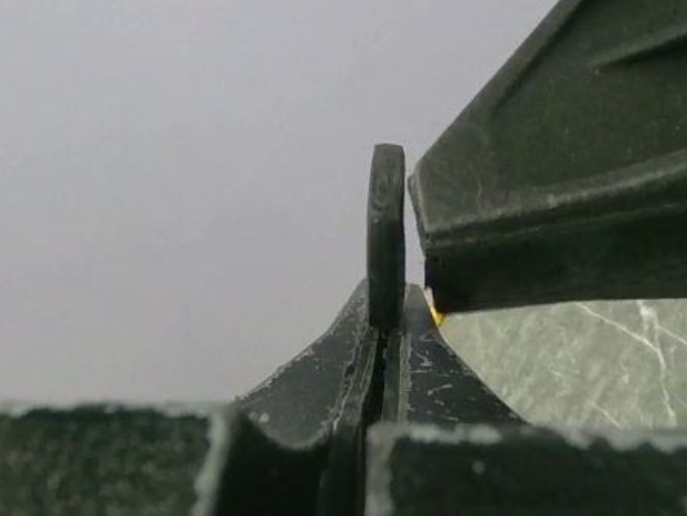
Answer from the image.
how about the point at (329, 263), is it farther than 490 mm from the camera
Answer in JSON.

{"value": true}

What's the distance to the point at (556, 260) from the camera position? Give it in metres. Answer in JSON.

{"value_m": 0.118}

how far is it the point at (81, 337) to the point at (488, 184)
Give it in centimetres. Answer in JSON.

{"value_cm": 61.5}

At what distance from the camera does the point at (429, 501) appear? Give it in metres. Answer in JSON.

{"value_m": 0.032}

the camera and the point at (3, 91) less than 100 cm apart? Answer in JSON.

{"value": true}

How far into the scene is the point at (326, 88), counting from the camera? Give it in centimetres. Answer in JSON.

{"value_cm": 72.9}

